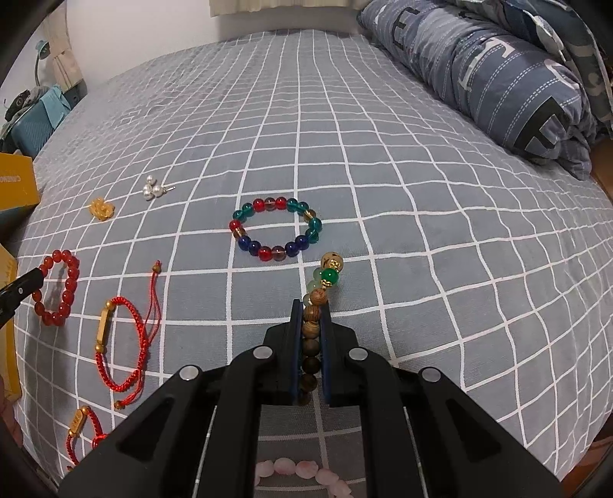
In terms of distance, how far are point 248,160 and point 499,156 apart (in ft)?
1.159

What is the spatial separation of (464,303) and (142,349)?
0.225 metres

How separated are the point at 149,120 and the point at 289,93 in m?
0.290

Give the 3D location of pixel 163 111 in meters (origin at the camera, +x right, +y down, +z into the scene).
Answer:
(-0.313, -0.288, 0.358)

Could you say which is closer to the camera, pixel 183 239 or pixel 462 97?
pixel 183 239

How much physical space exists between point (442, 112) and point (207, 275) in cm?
47.3

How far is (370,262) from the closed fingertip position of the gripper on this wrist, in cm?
5.7

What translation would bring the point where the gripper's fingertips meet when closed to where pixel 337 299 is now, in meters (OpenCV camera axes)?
(0.014, -0.005, 0.017)

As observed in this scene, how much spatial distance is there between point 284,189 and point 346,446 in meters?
0.198

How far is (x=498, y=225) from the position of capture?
0.567ft

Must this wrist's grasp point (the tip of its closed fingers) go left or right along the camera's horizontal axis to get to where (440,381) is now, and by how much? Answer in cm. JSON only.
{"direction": "right", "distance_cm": 3.7}

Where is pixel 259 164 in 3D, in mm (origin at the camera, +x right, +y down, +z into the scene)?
(-53, -86, 223)

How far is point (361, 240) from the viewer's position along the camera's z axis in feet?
0.559

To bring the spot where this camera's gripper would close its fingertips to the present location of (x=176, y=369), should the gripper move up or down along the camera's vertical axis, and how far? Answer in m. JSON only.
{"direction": "down", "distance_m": 0.039}

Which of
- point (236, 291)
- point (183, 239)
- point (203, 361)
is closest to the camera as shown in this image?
point (203, 361)

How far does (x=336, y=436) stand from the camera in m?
0.101

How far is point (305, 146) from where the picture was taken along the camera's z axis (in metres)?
0.243

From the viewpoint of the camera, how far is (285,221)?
0.180 metres

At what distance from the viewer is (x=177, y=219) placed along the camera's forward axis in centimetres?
18.1

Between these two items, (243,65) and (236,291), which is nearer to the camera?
(236,291)

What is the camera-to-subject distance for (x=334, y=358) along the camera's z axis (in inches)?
2.83

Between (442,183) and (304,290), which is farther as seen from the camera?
(442,183)

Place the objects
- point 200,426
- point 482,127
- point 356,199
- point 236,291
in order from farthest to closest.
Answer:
point 482,127, point 356,199, point 236,291, point 200,426

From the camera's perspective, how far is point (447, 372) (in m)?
0.118

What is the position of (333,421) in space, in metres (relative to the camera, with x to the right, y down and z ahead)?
(0.012, 0.097, 0.106)

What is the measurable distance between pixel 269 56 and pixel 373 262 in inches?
28.46

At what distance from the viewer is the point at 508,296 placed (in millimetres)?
139
